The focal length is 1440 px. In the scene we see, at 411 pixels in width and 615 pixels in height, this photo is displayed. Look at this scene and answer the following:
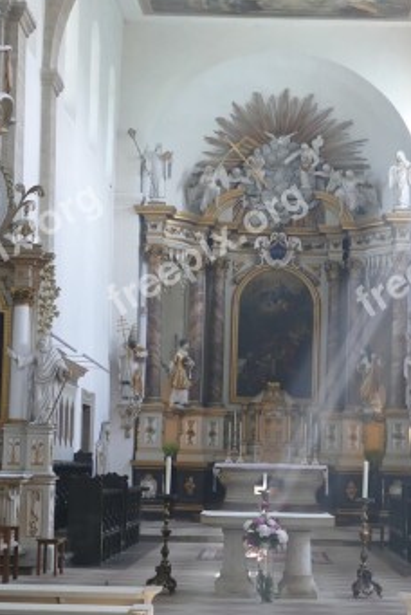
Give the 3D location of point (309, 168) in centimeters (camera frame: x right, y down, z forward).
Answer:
(204, -273, 2823)

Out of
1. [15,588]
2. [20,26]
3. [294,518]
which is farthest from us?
[20,26]

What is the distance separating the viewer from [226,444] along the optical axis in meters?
27.0

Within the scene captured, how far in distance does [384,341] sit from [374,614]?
15503 mm

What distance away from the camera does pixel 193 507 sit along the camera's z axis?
85.5 ft

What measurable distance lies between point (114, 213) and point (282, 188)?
11.8 feet

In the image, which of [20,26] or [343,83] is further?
[343,83]

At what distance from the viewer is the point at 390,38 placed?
87.0 ft

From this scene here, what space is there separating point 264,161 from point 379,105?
2.64 m

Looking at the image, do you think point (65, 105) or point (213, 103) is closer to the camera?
point (65, 105)

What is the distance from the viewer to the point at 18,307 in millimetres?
15415

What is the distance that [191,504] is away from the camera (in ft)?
85.8

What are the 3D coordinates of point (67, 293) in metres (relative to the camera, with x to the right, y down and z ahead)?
(-2.00, -0.21, 20.91)

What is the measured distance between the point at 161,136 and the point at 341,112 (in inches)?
142

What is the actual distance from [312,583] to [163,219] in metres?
14.4

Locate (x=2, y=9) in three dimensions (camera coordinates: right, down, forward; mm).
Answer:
(-2239, -3286, 15958)

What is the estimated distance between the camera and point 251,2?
25.9 m

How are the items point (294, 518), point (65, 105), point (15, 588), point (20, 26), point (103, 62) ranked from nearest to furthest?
1. point (15, 588)
2. point (294, 518)
3. point (20, 26)
4. point (65, 105)
5. point (103, 62)

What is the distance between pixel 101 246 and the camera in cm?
2520

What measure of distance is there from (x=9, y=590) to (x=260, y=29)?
68.1 ft

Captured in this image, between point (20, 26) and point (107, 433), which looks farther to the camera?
point (107, 433)

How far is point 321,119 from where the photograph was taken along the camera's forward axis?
28298 mm

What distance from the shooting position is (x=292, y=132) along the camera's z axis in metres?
28.4
